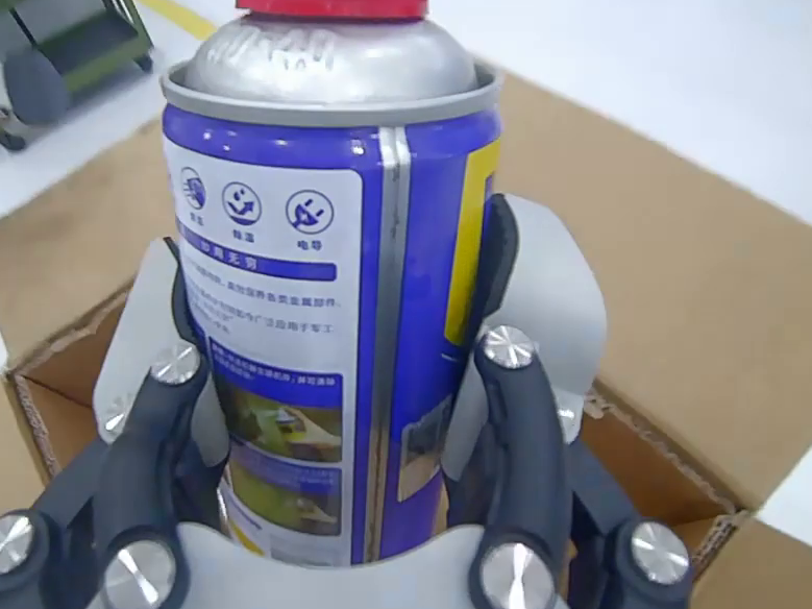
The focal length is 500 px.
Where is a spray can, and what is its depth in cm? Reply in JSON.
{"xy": [331, 132], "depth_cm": 7.1}
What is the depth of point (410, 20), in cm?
8.1
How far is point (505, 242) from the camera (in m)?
0.092
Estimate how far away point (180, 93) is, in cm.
7.5
